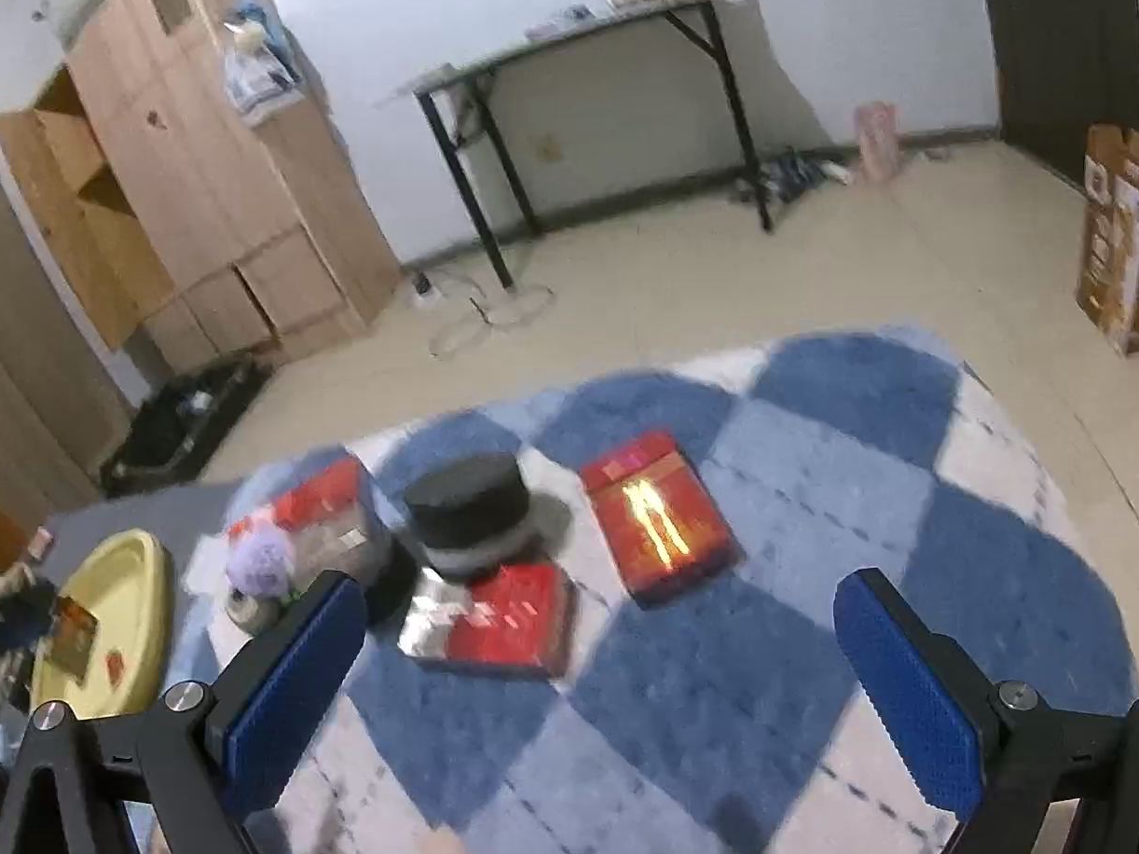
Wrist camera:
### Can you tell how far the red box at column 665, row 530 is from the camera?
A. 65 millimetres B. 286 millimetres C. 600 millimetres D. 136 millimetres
B. 286 millimetres

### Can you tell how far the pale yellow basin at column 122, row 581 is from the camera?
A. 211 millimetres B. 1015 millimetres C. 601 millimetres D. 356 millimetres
C. 601 millimetres

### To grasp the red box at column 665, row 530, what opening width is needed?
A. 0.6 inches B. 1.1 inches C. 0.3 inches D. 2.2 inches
D. 2.2 inches

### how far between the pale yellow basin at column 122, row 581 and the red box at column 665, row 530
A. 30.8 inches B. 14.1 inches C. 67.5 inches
A. 30.8 inches

